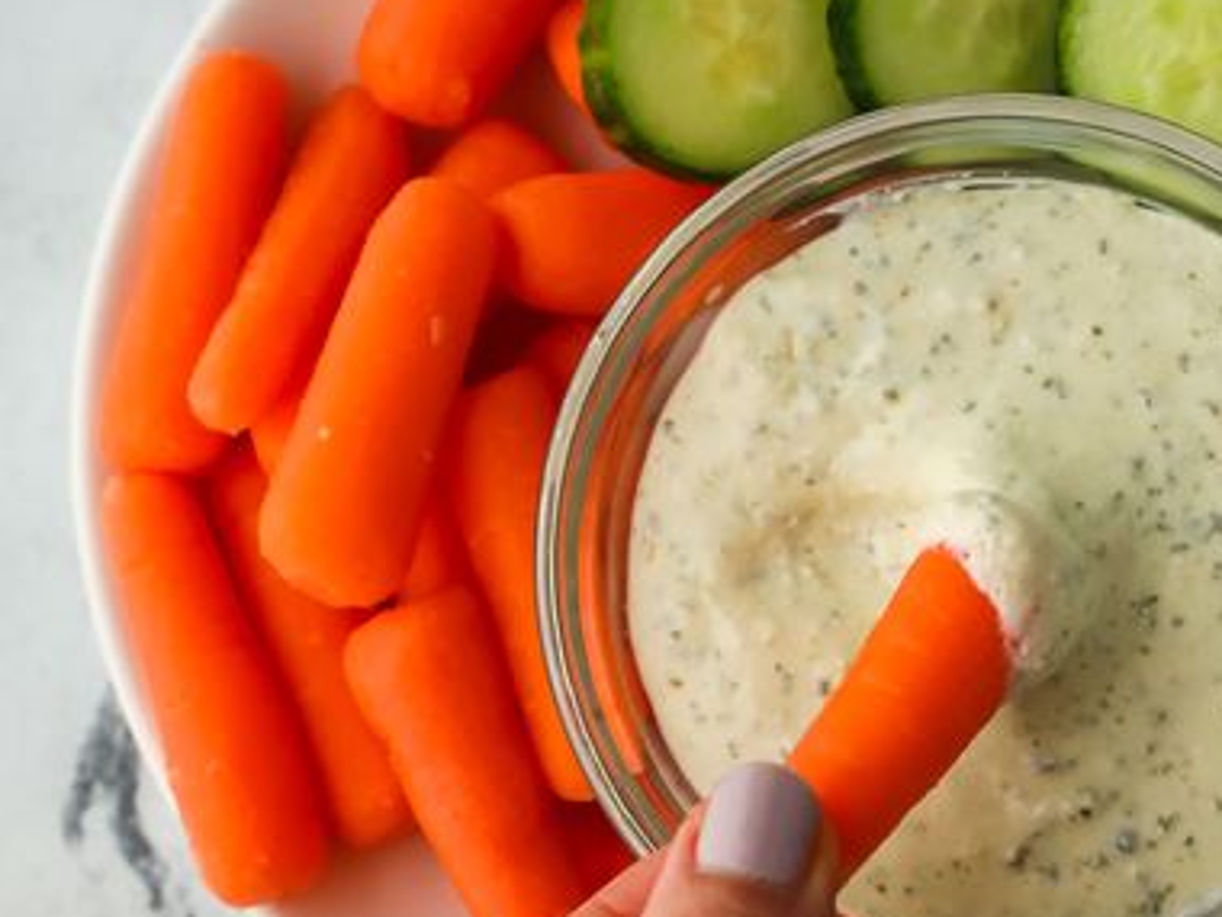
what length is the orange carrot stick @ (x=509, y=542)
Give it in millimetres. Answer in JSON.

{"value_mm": 62}

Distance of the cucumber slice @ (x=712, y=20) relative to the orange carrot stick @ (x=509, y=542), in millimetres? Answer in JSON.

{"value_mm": 82}

